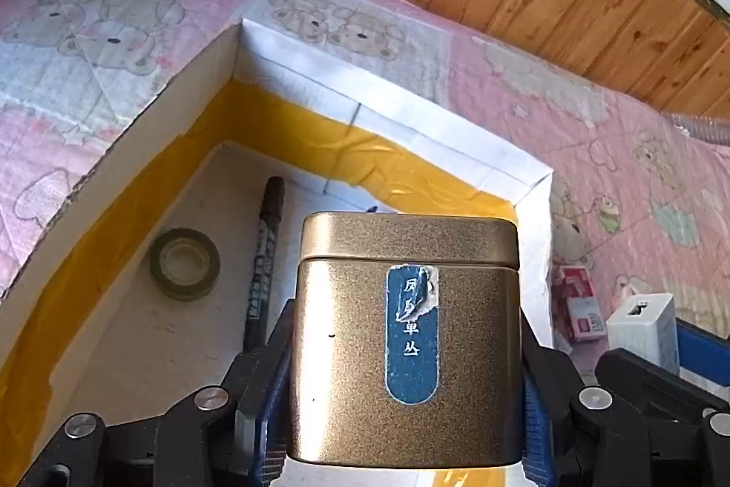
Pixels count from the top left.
width (the gold tin at pixel (406, 346)):
1.8 inches
range to the gold tin at pixel (406, 346):
3.4 inches
measured depth of the black marker at pixel (266, 264):
11.3 inches
